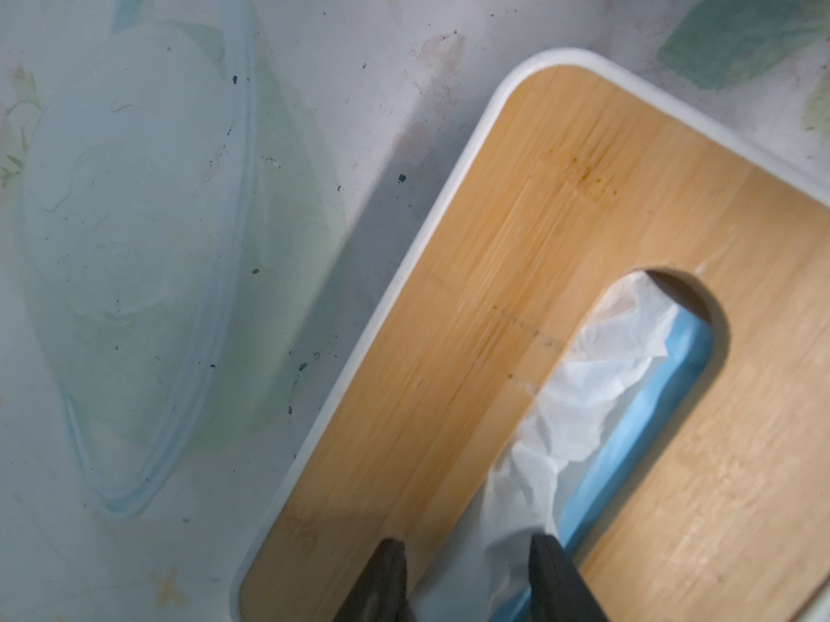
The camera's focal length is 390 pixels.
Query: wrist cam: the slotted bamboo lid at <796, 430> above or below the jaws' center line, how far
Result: I'd say 0.028m up.
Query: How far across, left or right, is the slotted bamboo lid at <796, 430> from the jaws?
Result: Roughly 0.073m to the right.
